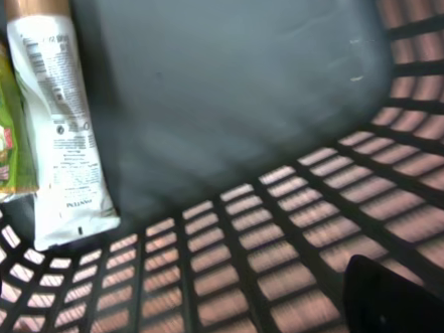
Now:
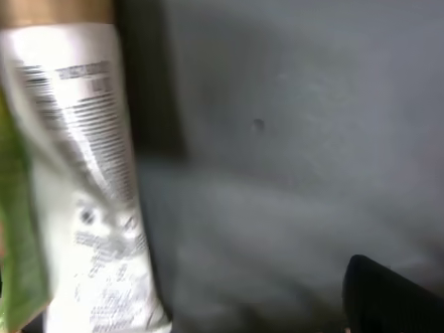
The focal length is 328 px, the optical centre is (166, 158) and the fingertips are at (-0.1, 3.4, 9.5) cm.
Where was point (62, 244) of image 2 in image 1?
[45, 150]
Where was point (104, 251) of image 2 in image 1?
[70, 149]
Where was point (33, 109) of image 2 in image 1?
[28, 61]
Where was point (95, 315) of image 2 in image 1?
[66, 195]
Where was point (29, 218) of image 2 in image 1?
[26, 133]
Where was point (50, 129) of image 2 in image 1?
[38, 72]
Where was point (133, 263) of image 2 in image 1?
[88, 153]
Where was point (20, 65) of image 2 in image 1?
[21, 38]
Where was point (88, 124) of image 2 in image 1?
[58, 67]
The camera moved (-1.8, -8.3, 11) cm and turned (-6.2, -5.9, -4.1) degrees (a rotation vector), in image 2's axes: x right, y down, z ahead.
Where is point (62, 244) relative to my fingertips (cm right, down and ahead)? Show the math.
In image 1: (45, 150)
Lens distortion: small
With the camera's turn undone = (45, 150) rotated by (6.2, 5.9, 4.1) degrees = (83, 108)
Disparity in y = 108 − 244 = -136 px
Pixels from centre = 108 − 158 = -50 px
Depth = (focal length × move down − pixels from centre × move ahead) / disparity = (328 × (-8.3) − (-50) × 11) / (-136) = (-2722.4 − (-550)) / (-136) = -2172.4 / (-136) = 16.0 cm
Right of the camera = (x − centre x) × depth / focal length = (62 − 166) × 16.0 / 328 = -5.1 cm
Down from the camera = (y − centre y) × depth / focal length = (244 − 158) × 16.0 / 328 = 4.2 cm
From the fingertips = (right, down, depth) − fingertips = (-5.1, 4.2, 16.0) − (-0.1, 3.4, 9.5) = (-5.0, 0.8, 6.5) cm
Between the fingers? no
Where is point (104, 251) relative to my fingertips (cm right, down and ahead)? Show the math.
In image 1: (70, 149)
Lens distortion: small
With the camera's turn undone = (70, 149) rotated by (6.2, 5.9, 4.1) degrees = (107, 108)
Disparity in y = 108 − 251 = -143 px
Pixels from centre = 108 − 158 = -50 px
Depth = (focal length × move down − pixels from centre × move ahead) / disparity = (328 × (-8.3) − (-50) × 11) / (-143) = (-2722.4 − (-550)) / (-143) = -2172.4 / (-143) = 15.2 cm
Right of the camera = (x − centre x) × depth / focal length = (104 − 166) × 15.2 / 328 = -2.9 cm
Down from the camera = (y − centre y) × depth / focal length = (251 − 158) × 15.2 / 328 = 4.3 cm
From the fingertips = (right, down, depth) − fingertips = (-2.9, 4.3, 15.2) − (-0.1, 3.4, 9.5) = (-2.8, 0.9, 5.7) cm
Between the fingers? no
